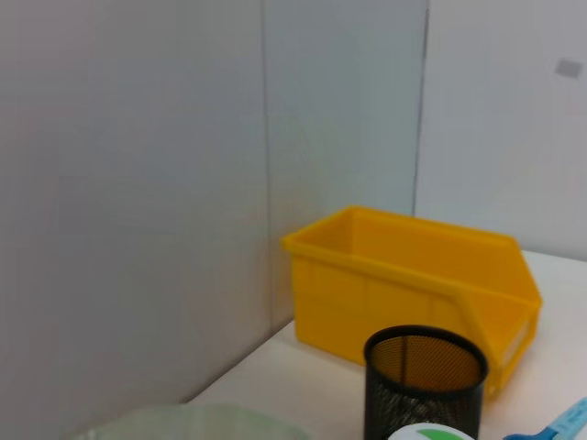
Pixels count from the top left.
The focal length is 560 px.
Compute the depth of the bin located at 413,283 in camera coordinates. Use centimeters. Roughly 47.7 centimeters.
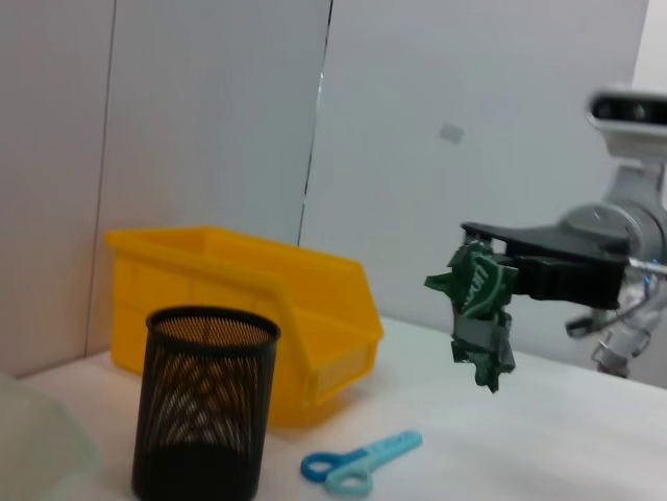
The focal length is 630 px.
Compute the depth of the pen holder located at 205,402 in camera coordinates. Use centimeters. Roughly 36.5 centimeters.
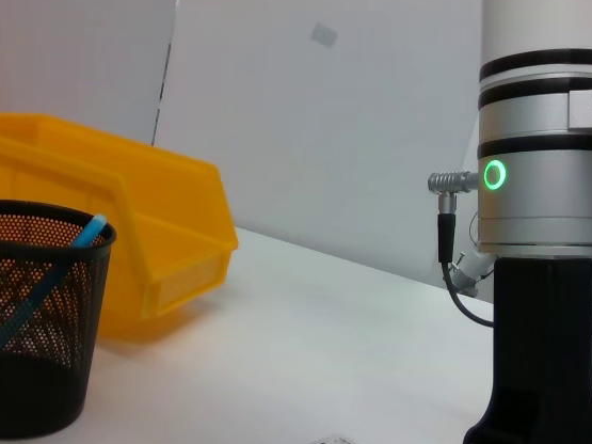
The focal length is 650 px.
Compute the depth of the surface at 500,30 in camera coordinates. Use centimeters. Roughly 28.7 centimeters.
